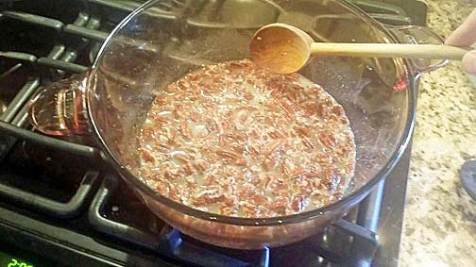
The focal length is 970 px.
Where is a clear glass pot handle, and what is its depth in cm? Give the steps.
Pixel: (61, 108)
Endpoints: (38, 129), (87, 80)
Size in the image = sqrt((87 - 38)^2 + (129 - 80)^2) = 69 px
Physical size ≈ 5.6 cm
Depth = focal length * physical size / size in the image = 970 * 5.6 / 69 = 78.7 cm
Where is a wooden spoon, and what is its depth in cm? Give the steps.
Pixel: (300, 48)
Endpoints: (249, 46), (468, 50)
Size in the image = sqrt((468 - 249)^2 + (50 - 46)^2) = 219 px
Physical size ≈ 19.0 cm
Depth = focal length * physical size / size in the image = 970 * 19.0 / 219 = 84.2 cm
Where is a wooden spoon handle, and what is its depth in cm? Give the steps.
Pixel: (390, 50)
Endpoints: (311, 48), (471, 48)
Size in the image = 471 - 311 = 160 px
Physical size ≈ 12.9 cm
Depth = focal length * physical size / size in the image = 970 * 12.9 / 160 = 78.2 cm
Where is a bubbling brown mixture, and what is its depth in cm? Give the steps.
Pixel: (246, 142)
Endpoints: (140, 133), (353, 152)
Size in the image = sqrt((353 - 140)^2 + (152 - 133)^2) = 214 px
Physical size ≈ 19.4 cm
Depth = focal length * physical size / size in the image = 970 * 19.4 / 214 = 87.9 cm
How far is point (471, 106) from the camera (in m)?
0.918
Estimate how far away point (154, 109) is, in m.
0.920
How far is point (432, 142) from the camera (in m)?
0.880
